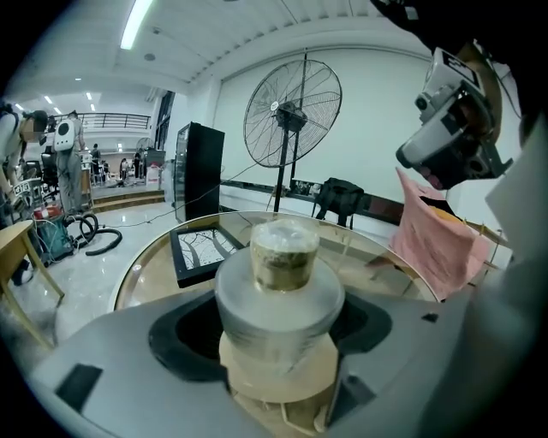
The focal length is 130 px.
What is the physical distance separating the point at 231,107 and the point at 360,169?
2.292 m

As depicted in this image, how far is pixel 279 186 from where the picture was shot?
0.937 meters

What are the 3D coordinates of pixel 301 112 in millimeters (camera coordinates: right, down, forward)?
(194, -725, 709)

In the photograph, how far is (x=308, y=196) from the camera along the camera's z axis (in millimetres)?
1573

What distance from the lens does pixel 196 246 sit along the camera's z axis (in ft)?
0.647

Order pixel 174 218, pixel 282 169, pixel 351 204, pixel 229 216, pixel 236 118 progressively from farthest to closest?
pixel 236 118, pixel 174 218, pixel 351 204, pixel 282 169, pixel 229 216

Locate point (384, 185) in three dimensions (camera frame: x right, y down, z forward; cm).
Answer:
(116.0, -36.5, 108.0)

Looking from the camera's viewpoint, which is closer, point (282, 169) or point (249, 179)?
point (282, 169)

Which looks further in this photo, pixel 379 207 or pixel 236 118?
pixel 236 118

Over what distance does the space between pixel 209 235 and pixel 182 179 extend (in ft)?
3.967

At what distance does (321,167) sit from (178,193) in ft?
5.347

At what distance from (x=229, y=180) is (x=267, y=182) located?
792 mm

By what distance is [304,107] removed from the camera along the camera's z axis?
69.1cm

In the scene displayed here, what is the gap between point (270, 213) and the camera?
51.9 centimetres

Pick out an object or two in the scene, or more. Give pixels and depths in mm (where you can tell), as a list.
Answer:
- jar [279,282]
- black cabinet [198,167]: 1112 mm
- standing fan [291,112]: 697 mm

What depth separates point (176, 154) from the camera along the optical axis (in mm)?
1135

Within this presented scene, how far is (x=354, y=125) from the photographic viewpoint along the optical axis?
1.076 m

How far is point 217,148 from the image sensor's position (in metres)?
1.205
